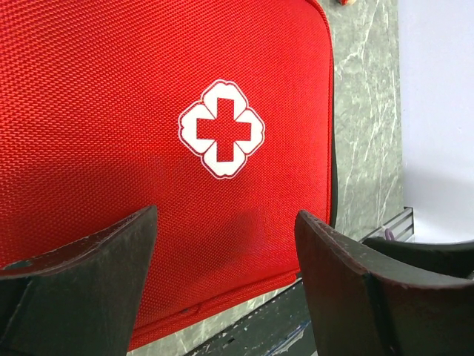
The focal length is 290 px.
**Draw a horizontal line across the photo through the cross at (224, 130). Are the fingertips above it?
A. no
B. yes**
A. no

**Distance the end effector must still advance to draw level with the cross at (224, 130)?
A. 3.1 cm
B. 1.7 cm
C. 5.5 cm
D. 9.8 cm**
C. 5.5 cm

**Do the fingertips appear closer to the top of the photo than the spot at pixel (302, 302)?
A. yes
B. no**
A. yes

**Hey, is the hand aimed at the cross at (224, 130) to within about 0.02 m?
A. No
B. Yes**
B. Yes

